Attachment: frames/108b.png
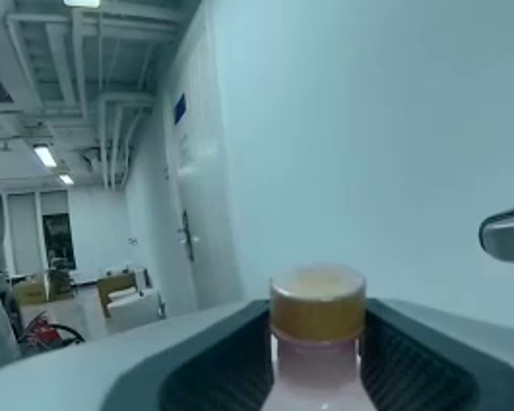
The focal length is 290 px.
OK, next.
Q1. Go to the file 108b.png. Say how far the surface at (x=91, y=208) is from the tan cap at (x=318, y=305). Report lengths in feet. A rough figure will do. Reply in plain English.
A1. The distance is about 16 feet.

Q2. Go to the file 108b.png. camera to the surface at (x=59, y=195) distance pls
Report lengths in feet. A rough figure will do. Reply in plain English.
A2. The camera is 14 feet from the surface at (x=59, y=195).

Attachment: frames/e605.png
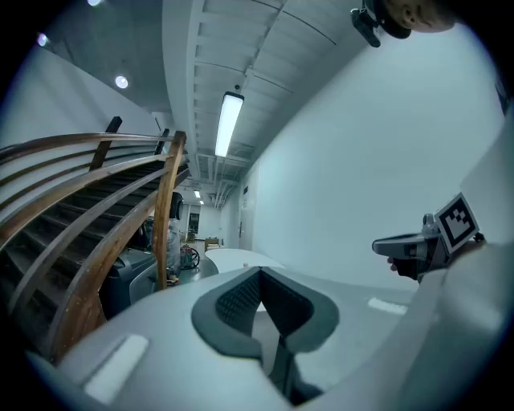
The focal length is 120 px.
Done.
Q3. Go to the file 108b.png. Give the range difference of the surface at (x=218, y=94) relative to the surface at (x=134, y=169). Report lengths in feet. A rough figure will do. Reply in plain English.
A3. About -9 feet.

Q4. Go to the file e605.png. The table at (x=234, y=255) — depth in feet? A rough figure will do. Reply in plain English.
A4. 4 feet or so.

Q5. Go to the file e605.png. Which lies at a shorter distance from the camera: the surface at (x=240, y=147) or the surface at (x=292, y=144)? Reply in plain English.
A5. The surface at (x=292, y=144) is the nearer one.

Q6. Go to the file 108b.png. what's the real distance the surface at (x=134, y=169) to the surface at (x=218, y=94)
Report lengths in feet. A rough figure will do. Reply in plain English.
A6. 10 feet or so.

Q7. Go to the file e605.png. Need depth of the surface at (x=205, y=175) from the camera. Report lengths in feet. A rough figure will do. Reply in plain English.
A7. About 11 feet from the camera.

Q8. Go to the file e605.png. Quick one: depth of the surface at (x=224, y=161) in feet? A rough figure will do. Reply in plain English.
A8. It's roughly 7 feet from the lens.

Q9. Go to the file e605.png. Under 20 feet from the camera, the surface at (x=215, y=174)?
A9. Yes

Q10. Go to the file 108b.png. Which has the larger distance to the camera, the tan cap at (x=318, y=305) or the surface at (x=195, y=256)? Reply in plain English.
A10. That's the surface at (x=195, y=256).

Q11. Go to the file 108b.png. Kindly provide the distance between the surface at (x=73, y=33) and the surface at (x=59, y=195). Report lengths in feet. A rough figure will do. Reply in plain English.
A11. It comes to 11 feet.

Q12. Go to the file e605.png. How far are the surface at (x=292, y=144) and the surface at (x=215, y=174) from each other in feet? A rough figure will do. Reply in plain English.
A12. roughly 8 feet

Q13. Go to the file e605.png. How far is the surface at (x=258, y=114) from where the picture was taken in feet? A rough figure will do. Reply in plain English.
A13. I'd say 5 feet.

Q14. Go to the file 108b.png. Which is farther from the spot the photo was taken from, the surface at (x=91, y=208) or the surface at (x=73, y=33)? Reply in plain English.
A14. That would be the surface at (x=91, y=208).

